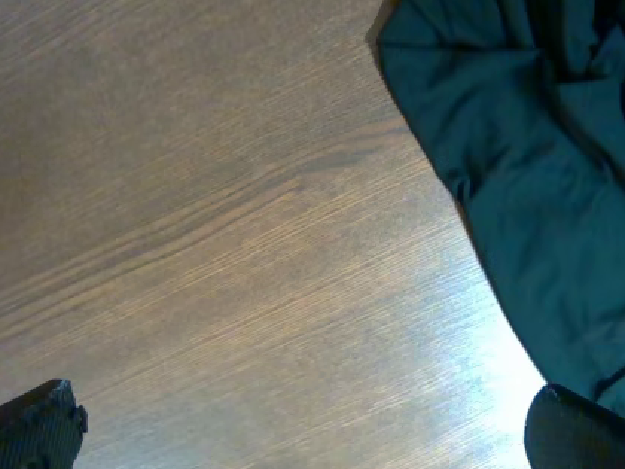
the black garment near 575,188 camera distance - 0.338 m
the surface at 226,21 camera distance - 0.349 m
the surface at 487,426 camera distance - 0.378 m
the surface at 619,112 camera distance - 0.309 m
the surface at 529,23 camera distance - 0.326 m
